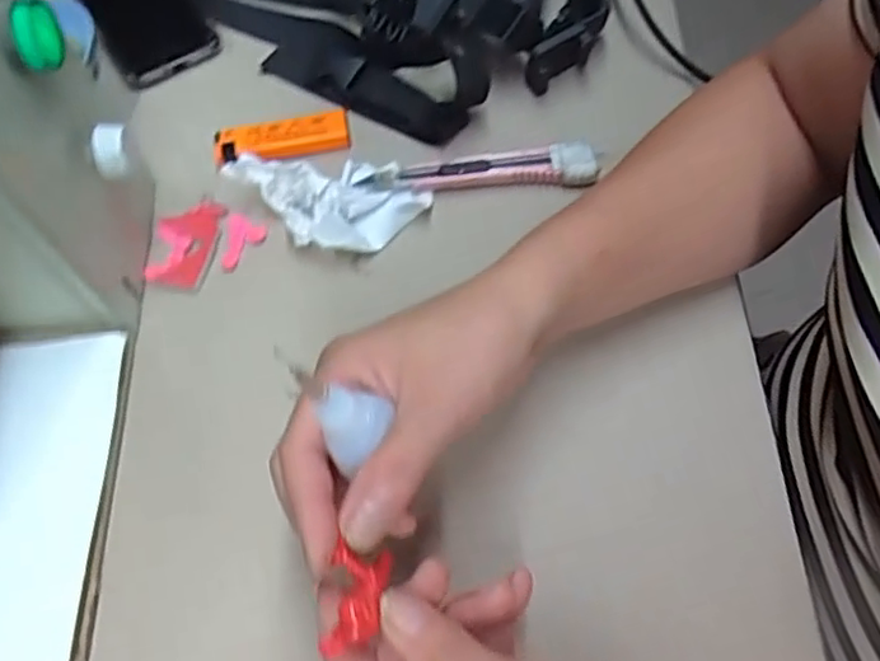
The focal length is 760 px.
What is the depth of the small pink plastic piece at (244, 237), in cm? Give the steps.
Opposite edges: (230, 212), (230, 272)
Physical size parallel to the image plane ~ 3.4 cm
Size in the image = 272 - 212 = 60 px
Depth = focal length * physical size / size in the image = 760 * 3.4 / 60 = 43.1 cm
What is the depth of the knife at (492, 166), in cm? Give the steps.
Opposite edges: (359, 179), (599, 174)
Physical size parallel to the image plane ~ 13.9 cm
Size in the image = sqrt((599 - 359)**2 + (179 - 174)**2) = 240 px
Depth = focal length * physical size / size in the image = 760 * 13.9 / 240 = 44.0 cm
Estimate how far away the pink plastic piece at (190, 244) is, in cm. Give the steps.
Opposite edges: (205, 200), (177, 288)
Physical size parallel to the image plane ~ 5.3 cm
Size in the image = sqrt((205 - 177)**2 + (288 - 200)**2) = 92 px
Depth = focal length * physical size / size in the image = 760 * 5.3 / 92 = 43.8 cm
